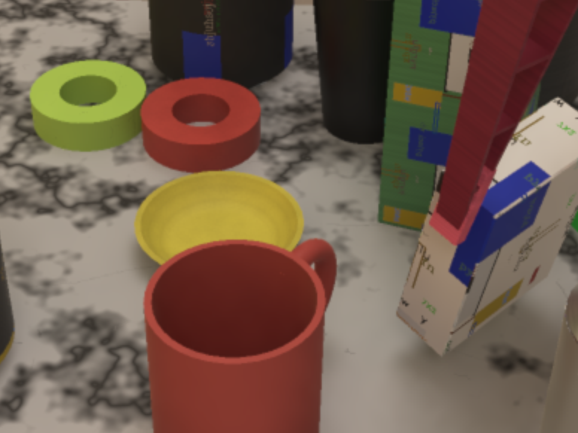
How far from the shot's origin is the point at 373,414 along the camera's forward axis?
1.723 feet

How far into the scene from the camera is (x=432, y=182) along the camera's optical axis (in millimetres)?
598

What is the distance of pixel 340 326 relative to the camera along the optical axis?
567 millimetres

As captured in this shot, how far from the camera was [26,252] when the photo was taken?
60.4 centimetres

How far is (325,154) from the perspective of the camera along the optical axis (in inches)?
26.46

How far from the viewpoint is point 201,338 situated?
1.713 feet

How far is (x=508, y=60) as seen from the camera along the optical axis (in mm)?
393

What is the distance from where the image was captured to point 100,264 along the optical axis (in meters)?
0.598

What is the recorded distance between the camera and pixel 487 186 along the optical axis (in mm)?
451

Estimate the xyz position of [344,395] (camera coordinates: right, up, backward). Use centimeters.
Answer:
(2.4, -7.8, -53.3)

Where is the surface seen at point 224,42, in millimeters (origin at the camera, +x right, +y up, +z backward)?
(-37, 99, -689)
